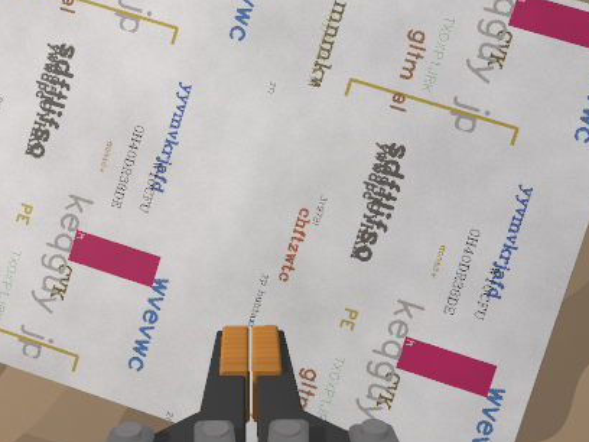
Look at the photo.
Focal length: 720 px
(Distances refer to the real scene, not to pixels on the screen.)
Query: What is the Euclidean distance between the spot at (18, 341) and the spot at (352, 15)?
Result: 19.4 cm
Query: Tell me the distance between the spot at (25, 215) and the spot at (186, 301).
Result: 7.8 cm
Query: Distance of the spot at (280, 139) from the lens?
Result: 29.3 cm
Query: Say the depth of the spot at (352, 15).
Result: 29.3 cm
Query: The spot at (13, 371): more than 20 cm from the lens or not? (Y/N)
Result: Y
